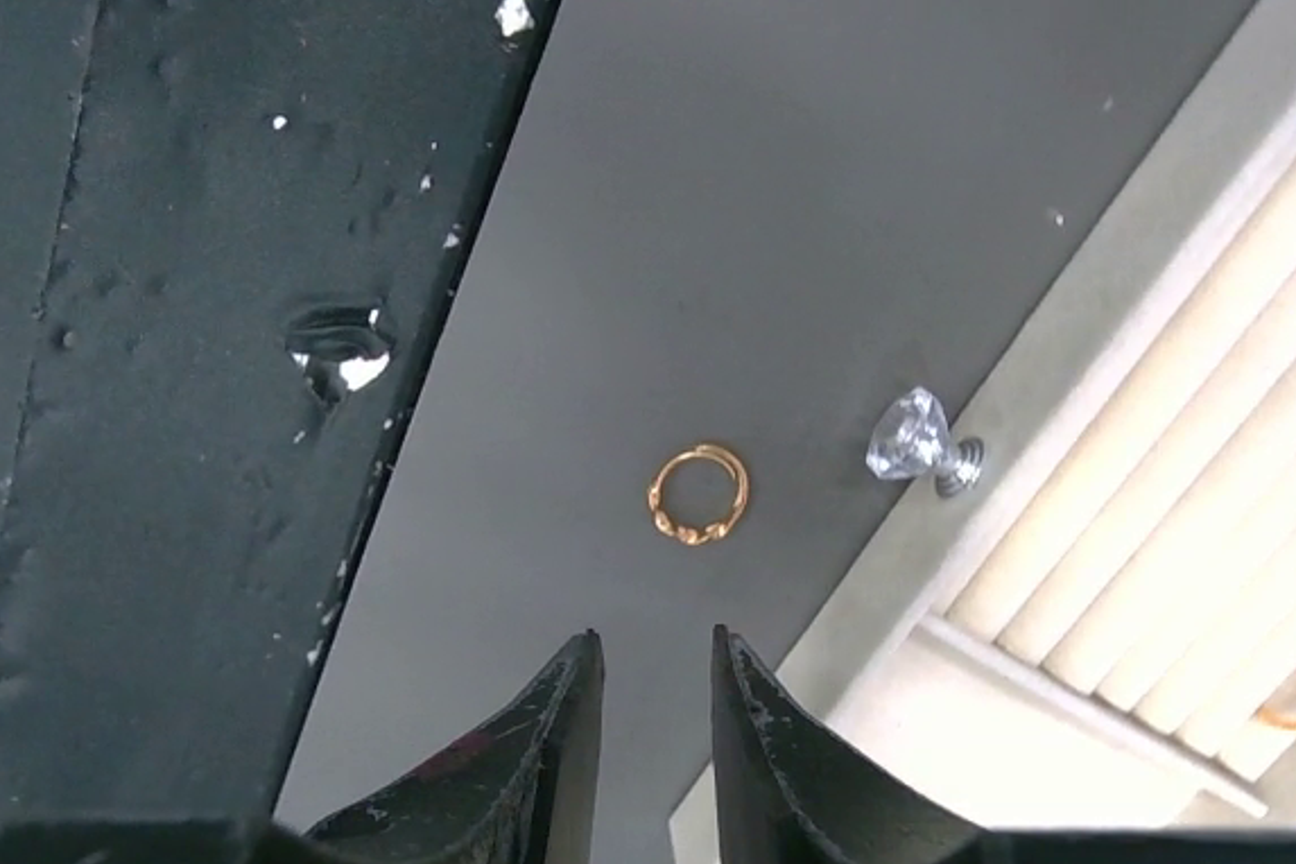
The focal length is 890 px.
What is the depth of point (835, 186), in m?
0.17
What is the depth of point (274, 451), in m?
0.17
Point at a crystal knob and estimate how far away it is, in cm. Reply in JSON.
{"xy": [912, 442], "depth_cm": 16.7}
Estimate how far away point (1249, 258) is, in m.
0.17
